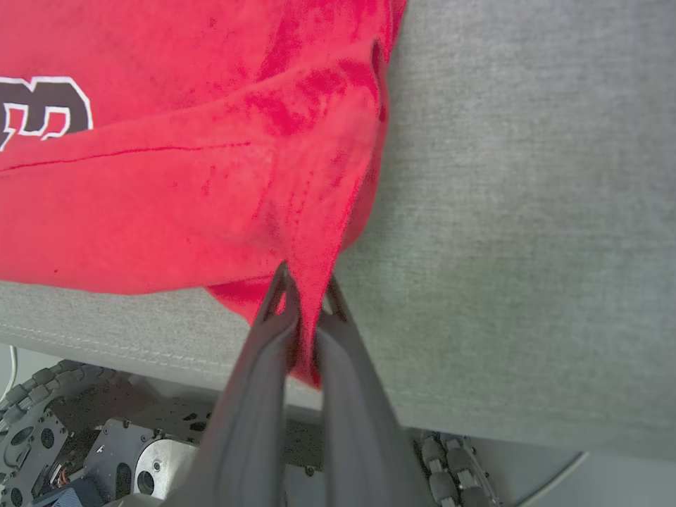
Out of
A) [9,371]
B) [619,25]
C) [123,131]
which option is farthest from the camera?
[9,371]

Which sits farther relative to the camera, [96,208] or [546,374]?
[96,208]

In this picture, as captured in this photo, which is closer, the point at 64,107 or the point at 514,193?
the point at 514,193

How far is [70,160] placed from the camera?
0.143m

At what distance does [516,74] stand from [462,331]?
8.5 cm

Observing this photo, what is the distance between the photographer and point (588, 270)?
4.44 inches

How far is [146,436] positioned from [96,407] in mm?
115

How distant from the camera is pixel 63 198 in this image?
14.5 centimetres

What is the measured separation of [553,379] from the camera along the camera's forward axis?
11.5cm

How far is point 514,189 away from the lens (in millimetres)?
115

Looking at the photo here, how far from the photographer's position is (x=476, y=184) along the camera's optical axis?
0.385ft

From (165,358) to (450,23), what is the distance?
0.189m

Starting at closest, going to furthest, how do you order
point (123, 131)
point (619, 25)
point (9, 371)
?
point (619, 25)
point (123, 131)
point (9, 371)

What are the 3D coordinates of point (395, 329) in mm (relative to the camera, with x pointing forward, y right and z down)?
(126, 20, 27)

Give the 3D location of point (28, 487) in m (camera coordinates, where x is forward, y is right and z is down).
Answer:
(0.401, -0.411, 0.315)

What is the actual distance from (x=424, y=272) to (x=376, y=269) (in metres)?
0.017

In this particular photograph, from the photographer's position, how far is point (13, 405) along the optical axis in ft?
1.341

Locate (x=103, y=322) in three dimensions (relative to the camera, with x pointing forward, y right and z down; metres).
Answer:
(0.175, -0.129, 0.038)

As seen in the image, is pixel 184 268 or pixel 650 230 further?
pixel 184 268

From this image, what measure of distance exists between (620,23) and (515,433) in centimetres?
13.3

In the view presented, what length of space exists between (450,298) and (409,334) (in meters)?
0.019

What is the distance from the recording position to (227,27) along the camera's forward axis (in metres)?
0.129

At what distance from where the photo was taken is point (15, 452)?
1.350ft
